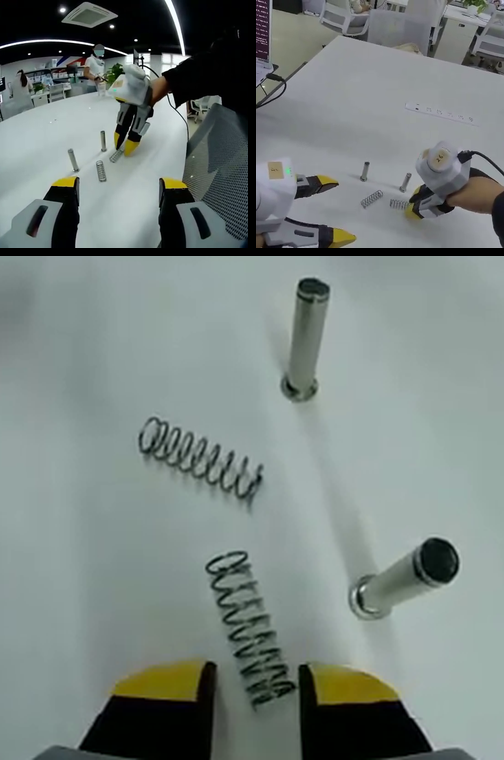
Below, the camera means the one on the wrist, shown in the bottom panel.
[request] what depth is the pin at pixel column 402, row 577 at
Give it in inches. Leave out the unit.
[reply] 3.7
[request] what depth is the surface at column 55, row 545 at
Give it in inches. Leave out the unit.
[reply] 5.7
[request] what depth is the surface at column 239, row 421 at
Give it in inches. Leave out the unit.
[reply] 6.5
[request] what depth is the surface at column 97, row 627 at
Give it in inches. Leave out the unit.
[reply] 5.2
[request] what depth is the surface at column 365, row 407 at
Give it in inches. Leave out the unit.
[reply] 6.7
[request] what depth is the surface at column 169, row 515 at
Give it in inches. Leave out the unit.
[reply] 5.9
